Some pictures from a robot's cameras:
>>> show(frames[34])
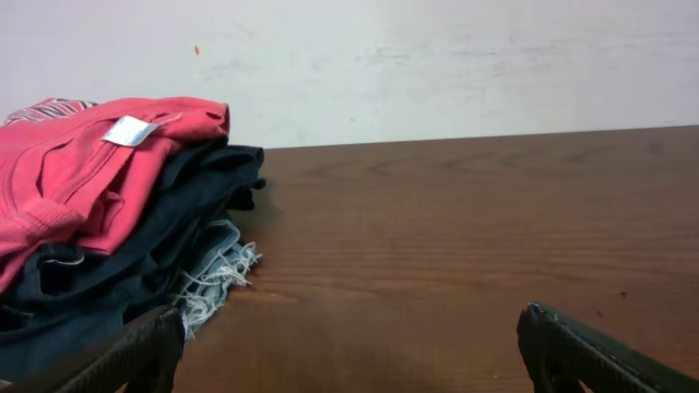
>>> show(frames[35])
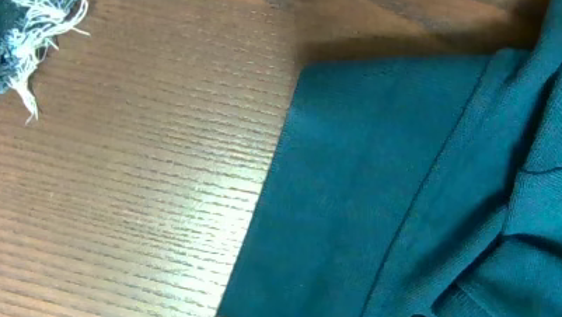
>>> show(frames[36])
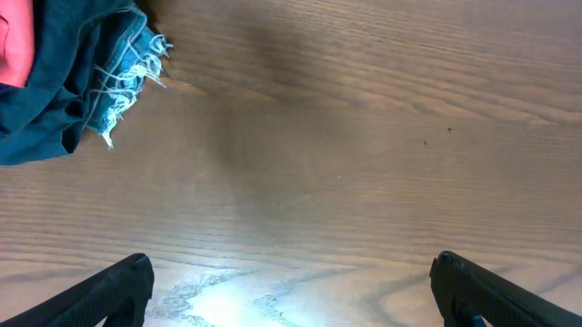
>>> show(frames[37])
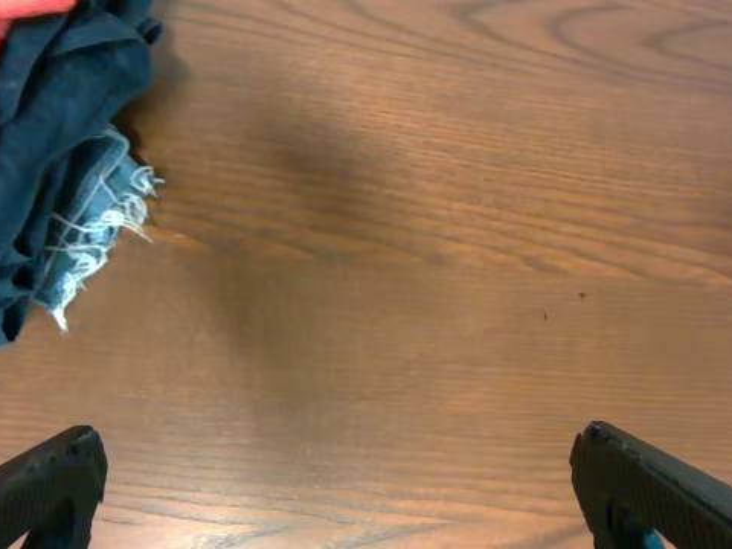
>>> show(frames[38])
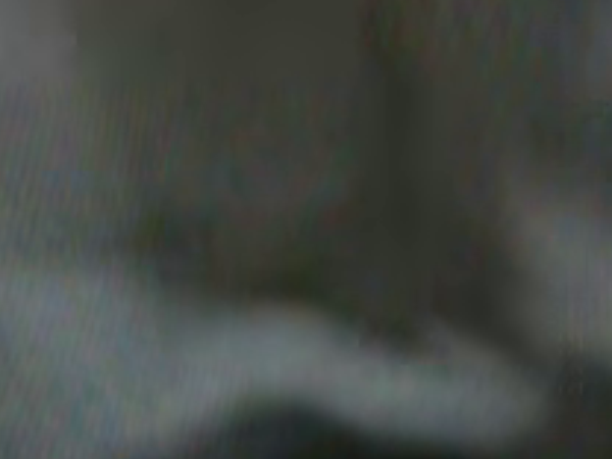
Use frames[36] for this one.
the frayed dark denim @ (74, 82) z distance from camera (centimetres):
22.0
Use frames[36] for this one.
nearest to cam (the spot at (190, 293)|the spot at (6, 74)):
spot at (6, 74)
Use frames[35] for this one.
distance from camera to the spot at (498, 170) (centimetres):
18.6
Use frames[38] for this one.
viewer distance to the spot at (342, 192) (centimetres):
11.4
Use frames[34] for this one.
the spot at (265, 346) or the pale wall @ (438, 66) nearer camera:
spot at (265, 346)
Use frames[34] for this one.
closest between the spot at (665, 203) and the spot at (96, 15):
spot at (665, 203)
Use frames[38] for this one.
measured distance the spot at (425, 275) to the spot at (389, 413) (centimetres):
1.7
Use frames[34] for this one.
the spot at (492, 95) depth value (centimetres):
57.6
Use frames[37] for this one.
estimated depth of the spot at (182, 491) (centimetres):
30.4
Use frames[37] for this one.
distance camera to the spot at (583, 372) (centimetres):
37.9
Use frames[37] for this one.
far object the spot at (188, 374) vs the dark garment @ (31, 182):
spot at (188, 374)
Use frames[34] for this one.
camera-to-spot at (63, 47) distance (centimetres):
51.6
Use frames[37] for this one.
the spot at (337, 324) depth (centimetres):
35.3
